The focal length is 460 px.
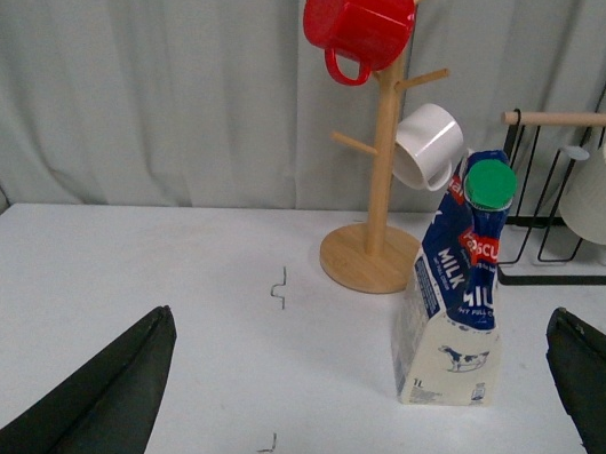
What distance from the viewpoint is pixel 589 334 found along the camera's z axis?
0.088 metres

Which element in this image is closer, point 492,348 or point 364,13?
point 492,348

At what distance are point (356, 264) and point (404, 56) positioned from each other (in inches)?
8.84

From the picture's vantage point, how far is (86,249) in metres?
0.555

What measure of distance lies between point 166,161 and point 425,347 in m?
0.405

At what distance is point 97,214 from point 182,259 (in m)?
0.168

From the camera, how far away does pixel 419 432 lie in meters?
0.358

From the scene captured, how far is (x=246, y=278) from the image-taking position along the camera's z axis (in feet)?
1.682

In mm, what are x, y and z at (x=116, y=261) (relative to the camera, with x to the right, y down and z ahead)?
(-219, 40, 538)

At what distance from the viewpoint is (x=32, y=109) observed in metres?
0.545

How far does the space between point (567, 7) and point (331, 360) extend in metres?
0.435

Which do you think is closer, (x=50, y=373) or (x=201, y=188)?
(x=50, y=373)

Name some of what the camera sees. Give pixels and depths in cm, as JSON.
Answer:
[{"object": "milk", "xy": [460, 293], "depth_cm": 30.8}]

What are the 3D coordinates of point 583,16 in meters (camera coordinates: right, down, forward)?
(0.290, -0.217, 0.456)

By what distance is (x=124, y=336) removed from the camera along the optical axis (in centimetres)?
8.7

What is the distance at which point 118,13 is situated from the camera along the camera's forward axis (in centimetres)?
46.8

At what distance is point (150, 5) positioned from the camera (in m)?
0.470

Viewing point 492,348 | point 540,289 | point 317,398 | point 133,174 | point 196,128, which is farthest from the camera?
point 133,174
